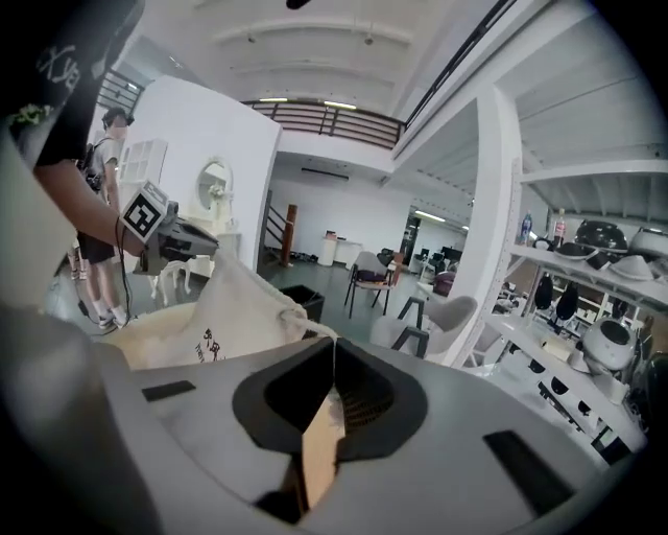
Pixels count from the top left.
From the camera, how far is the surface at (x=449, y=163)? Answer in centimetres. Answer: Somewhere near 213.0 centimetres.
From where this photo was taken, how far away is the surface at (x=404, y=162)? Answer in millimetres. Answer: 2277 millimetres.
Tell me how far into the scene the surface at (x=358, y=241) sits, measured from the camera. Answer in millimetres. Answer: I'd estimate 4222 millimetres.
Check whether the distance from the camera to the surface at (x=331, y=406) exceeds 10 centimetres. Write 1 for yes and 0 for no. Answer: 1
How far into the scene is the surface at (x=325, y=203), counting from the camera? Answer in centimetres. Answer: 396.4 centimetres.
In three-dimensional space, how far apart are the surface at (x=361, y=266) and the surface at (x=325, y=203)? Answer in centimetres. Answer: They're about 259.3 centimetres apart.
